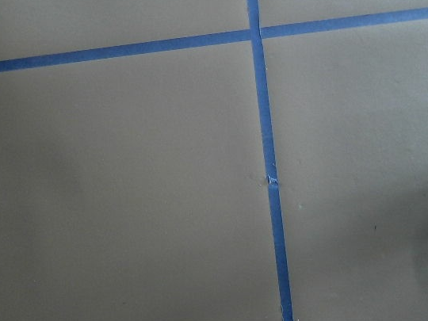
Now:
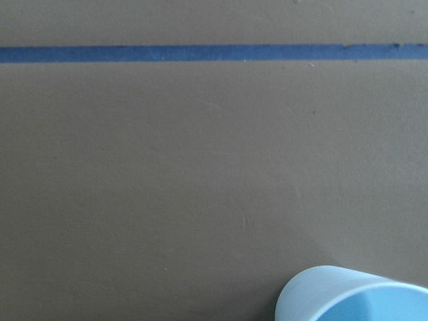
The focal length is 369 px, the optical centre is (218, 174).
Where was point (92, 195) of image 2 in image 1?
[359, 116]
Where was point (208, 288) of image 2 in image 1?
out of view
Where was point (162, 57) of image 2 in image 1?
[396, 19]
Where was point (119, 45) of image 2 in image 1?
[366, 14]
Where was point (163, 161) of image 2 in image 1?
[403, 89]
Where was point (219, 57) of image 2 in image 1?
out of view
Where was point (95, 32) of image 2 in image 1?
[349, 7]
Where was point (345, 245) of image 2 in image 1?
out of view
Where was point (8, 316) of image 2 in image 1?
[315, 197]
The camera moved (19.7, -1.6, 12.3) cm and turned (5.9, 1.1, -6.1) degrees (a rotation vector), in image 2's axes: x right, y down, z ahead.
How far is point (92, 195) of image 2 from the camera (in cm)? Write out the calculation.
Same point in image 1: (359, 116)
Lens distortion: small
Corrected for the turn = (359, 116) rotated by (-5.9, -1.1, 6.1) degrees = (353, 169)
Shift in x = 353 - 92 = 261 px
Pixels from centre = 353 - 218 = 135 px
Depth = (focal length * move right - pixels from centre * move ahead) / shift = (369 * 19.7 - 135 * 12.3) / 261 = (7269.3 - 1660.5) / 261 = 5608.8 / 261 = 21.5 cm
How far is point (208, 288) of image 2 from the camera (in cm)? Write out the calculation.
Same point in image 1: out of view, so can't triangulate
Depth: about 21.0 cm
